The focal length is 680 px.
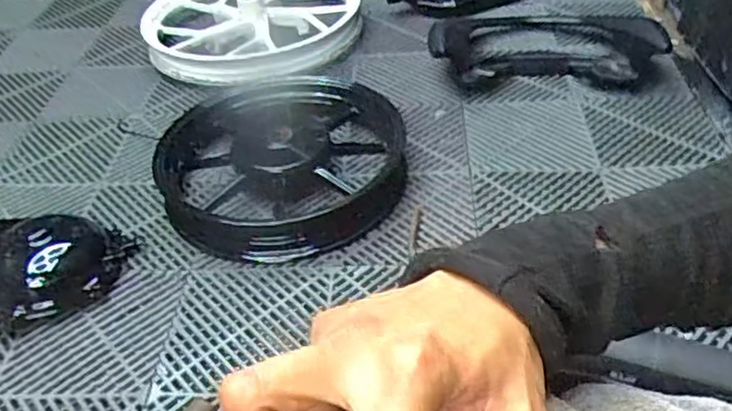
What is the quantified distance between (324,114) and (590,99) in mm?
439

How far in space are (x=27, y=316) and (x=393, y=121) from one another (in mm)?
594

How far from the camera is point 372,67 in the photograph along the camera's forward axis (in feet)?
4.063

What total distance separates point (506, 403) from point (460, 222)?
0.709m

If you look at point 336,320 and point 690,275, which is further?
point 690,275

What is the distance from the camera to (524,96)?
3.759ft

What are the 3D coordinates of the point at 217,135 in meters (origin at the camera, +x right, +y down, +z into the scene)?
(-0.226, -0.106, 1.030)

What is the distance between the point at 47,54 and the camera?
1.297 metres

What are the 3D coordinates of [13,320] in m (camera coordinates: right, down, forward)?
(-0.420, 0.137, 0.808)

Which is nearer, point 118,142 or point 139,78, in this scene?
point 118,142

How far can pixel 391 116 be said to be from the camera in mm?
1091

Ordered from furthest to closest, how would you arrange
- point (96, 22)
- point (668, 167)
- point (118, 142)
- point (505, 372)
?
point (96, 22) > point (118, 142) > point (668, 167) > point (505, 372)

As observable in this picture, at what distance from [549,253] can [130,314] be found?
66.5 centimetres

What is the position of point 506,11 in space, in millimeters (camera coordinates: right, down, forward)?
(278, -383, 1340)

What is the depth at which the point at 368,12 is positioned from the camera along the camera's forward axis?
1341 mm

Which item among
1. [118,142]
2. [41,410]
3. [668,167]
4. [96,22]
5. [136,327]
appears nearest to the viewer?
[41,410]

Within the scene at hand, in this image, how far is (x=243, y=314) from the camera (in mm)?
833

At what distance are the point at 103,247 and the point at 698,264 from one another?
2.478 ft

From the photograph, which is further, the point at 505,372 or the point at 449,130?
the point at 449,130

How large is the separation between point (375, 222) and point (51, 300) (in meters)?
0.421

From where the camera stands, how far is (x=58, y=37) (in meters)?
1.366

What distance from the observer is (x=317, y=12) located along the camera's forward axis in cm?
129.3

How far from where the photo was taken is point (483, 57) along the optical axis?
1230 mm
